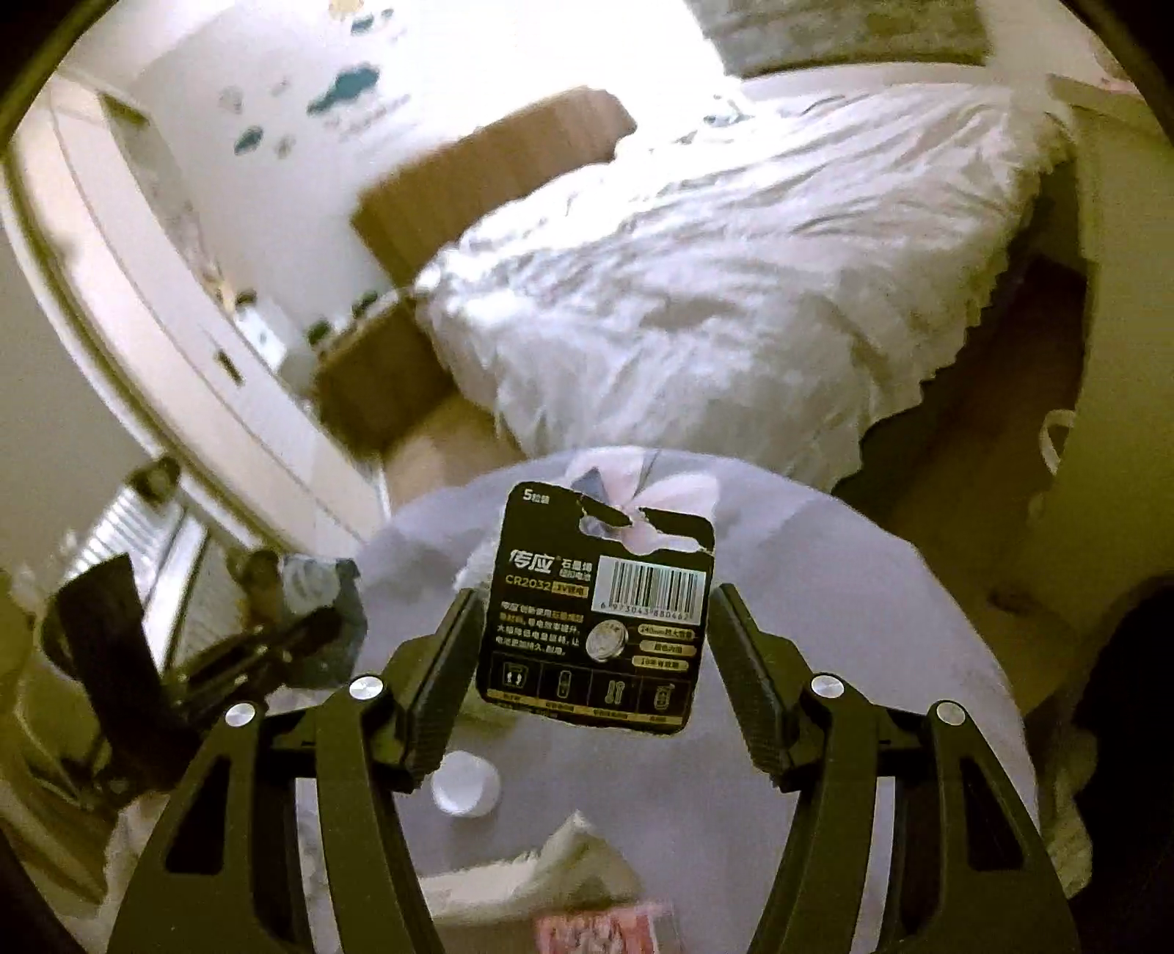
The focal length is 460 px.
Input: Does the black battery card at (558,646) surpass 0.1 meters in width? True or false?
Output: False
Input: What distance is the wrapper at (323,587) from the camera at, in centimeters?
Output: About 21 centimeters
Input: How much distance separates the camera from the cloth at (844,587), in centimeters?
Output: About 18 centimeters
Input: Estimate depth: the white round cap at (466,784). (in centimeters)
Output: About 20 centimeters
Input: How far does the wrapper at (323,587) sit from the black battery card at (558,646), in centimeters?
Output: About 17 centimeters
